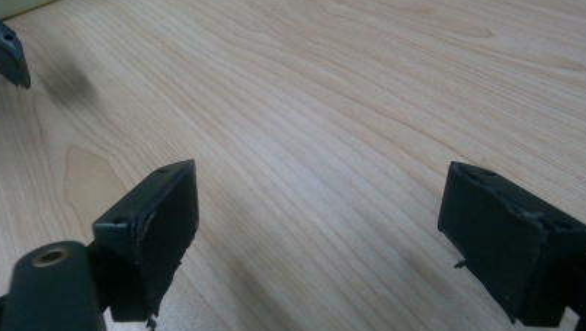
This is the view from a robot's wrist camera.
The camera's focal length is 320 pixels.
Q1. Which of pixel 354,295 and pixel 301,16 is at the greater distance from the camera?
A1. Pixel 301,16.

Q2. Which of pixel 527,323 and pixel 378,52 is at the greater distance from the camera?
A2. Pixel 378,52.

Q3. Which of pixel 131,105 and pixel 31,42 is at the greater distance from the camera?
A3. Pixel 31,42.

Q4. Give me the depth of pixel 156,102. Roughly is fine.
A4. 173mm.

Q5. What's the straight distance from pixel 527,323 over to pixel 301,16? Roughly is fine.
A5. 207mm.

Q6. Any idea how far pixel 378,52 is from pixel 156,102? Roughly is fine.
A6. 132mm.

